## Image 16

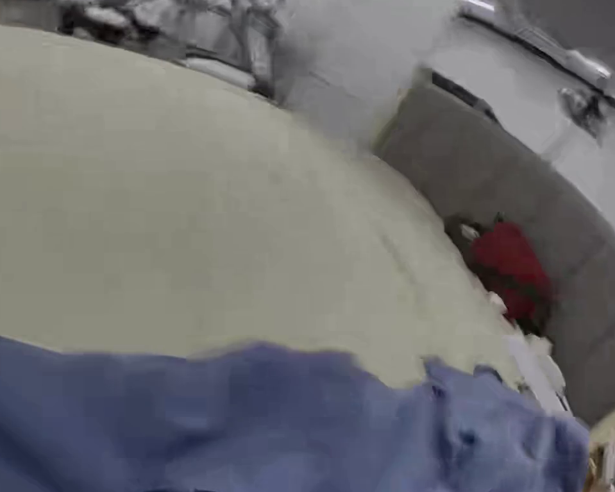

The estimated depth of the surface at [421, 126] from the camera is 1.15 m.
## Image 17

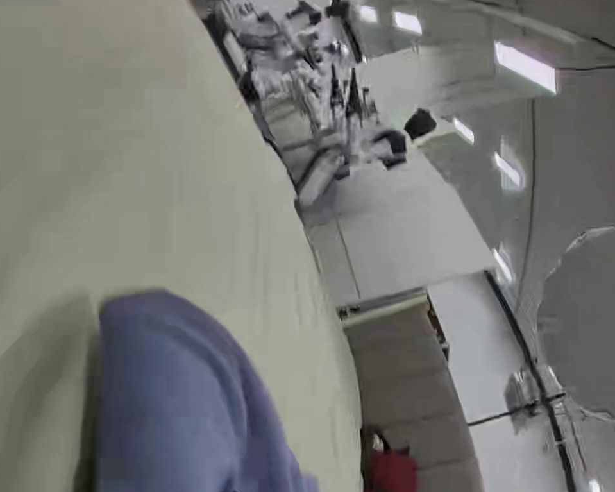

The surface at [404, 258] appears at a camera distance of 3.18 m.
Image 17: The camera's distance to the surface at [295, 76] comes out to 4.53 m.
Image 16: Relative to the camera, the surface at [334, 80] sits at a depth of 2.95 m.
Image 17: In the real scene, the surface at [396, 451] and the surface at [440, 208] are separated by 2.85 m, point to point.
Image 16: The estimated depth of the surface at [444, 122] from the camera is 1.09 m.
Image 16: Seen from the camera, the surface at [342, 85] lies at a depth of 2.91 m.
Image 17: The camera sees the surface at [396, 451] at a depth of 0.92 m.
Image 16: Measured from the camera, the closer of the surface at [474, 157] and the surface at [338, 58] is the surface at [474, 157].
